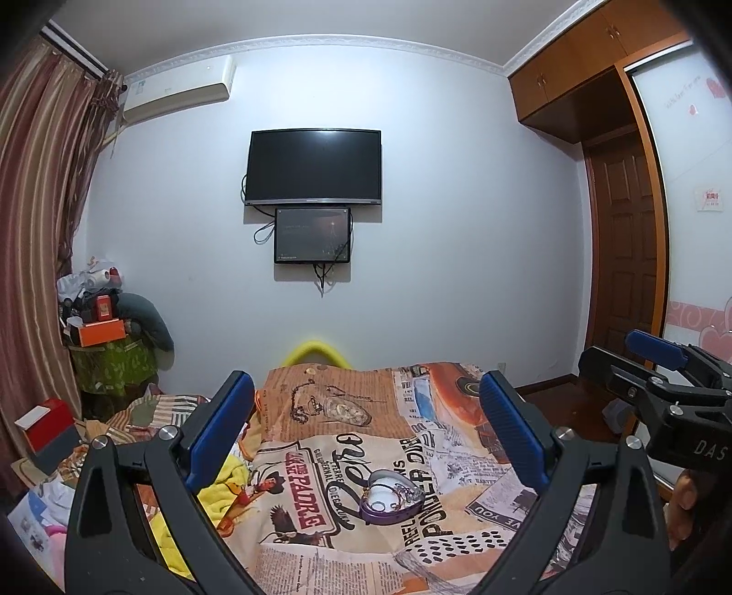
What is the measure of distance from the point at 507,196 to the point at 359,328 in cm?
129.1

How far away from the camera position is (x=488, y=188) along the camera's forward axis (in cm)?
159.7

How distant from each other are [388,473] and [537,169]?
212.0 centimetres

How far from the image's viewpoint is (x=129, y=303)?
1.09 metres

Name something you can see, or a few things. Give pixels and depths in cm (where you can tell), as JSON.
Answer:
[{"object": "green-covered stand", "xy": [110, 362]}, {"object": "printed bedspread", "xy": [348, 412], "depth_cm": 69.6}, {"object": "TV", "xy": [314, 167], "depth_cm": 136.8}, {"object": "purple heart-shaped jewelry dish", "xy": [390, 500], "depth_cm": 35.3}, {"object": "wooden door", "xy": [625, 256]}]

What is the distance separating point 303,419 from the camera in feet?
2.06

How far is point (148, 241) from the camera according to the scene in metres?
1.32

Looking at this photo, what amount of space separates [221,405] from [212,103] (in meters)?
1.96

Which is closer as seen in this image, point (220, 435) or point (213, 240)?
point (220, 435)

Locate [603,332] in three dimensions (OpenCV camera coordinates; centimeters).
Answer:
(179.4, 28.0, 155.3)

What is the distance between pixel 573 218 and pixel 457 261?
3.856ft

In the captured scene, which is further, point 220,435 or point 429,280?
point 429,280

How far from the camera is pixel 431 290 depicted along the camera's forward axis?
1.61 m

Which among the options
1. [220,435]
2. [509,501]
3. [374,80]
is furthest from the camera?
[374,80]

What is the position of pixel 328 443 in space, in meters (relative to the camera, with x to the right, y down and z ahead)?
(-0.083, 0.323, 0.547)

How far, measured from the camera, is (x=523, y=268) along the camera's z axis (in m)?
1.70

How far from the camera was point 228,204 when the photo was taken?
4.552 feet

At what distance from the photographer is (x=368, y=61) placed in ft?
4.53
